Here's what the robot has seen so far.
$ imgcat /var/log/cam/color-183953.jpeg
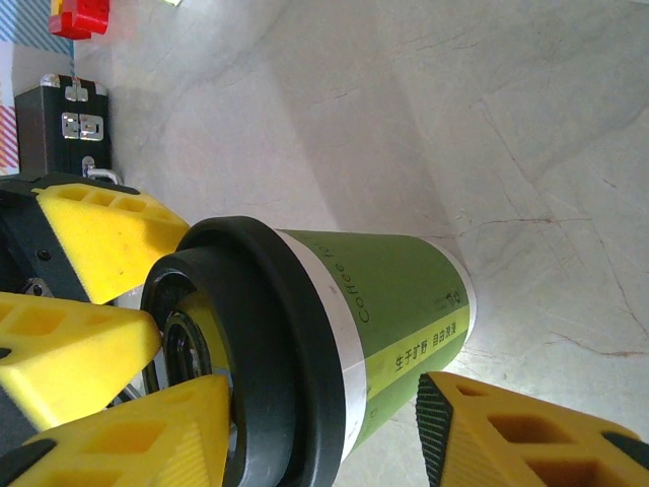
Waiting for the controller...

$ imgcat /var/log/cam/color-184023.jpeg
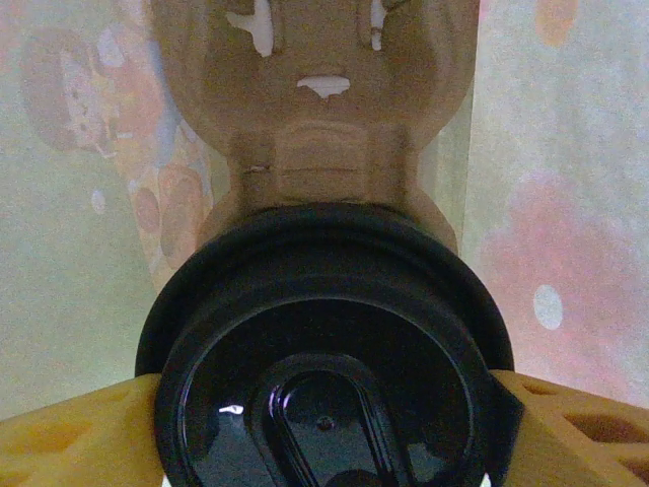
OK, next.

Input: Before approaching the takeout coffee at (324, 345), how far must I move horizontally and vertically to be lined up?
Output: Translate 0.0 centimetres left and 1.8 centimetres up.
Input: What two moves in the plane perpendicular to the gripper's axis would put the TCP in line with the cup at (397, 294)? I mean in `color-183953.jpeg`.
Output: 2.2 centimetres right and 0.4 centimetres up should do it.
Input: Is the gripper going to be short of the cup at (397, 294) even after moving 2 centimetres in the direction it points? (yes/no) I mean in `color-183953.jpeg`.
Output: Yes
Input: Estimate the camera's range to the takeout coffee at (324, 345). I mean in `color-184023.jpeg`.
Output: Roughly 8.1 centimetres from the viewpoint.
